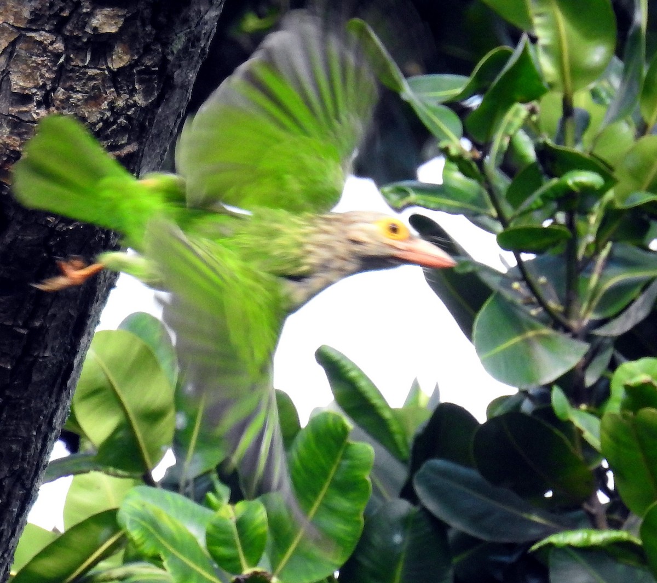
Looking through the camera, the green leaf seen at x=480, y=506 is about 63.2 centimetres away.
